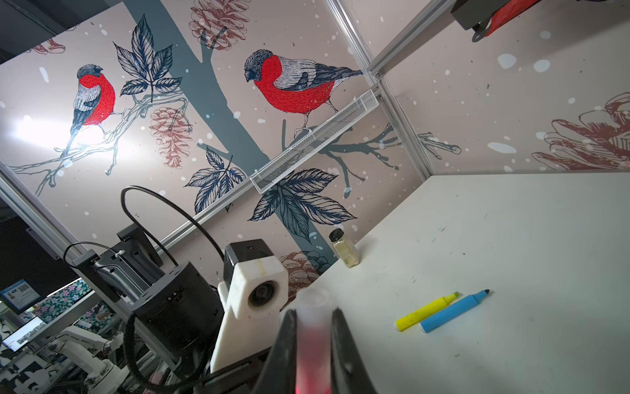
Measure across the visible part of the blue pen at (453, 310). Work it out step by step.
Actual size: about 11.9 cm
Edges: (421, 328), (489, 291)
Size in the image = sqrt((489 - 421)^2 + (328 - 291)^2) = 77 px
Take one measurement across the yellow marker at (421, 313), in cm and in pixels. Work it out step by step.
Actual size: about 12.1 cm
Edges: (395, 327), (458, 294)
Size in the image = sqrt((458 - 395)^2 + (327 - 294)^2) = 71 px
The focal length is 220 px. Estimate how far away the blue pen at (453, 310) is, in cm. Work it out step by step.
Distance = focal length * actual size / size in the image = 220 * 11.9 / 77 = 34.0 cm
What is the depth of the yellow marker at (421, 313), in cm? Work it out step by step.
Distance = focal length * actual size / size in the image = 220 * 12.1 / 71 = 37.5 cm
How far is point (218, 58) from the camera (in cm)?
67.5
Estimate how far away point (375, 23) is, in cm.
67.8
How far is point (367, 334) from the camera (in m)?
0.435
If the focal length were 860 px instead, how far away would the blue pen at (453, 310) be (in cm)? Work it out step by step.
Distance = focal length * actual size / size in the image = 860 * 11.9 / 77 = 132.9 cm
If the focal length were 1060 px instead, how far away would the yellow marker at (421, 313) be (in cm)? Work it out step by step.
Distance = focal length * actual size / size in the image = 1060 * 12.1 / 71 = 180.6 cm
